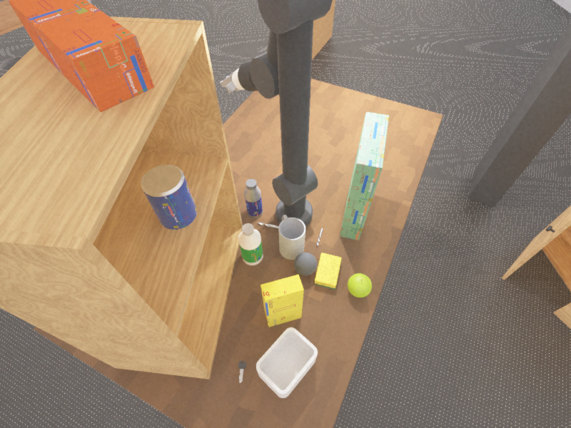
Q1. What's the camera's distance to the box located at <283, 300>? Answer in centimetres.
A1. 72.8

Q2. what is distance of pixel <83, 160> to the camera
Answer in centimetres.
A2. 35.6

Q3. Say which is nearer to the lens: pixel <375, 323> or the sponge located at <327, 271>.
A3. sponge located at <327, 271>

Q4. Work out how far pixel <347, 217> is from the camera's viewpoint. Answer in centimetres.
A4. 91.6

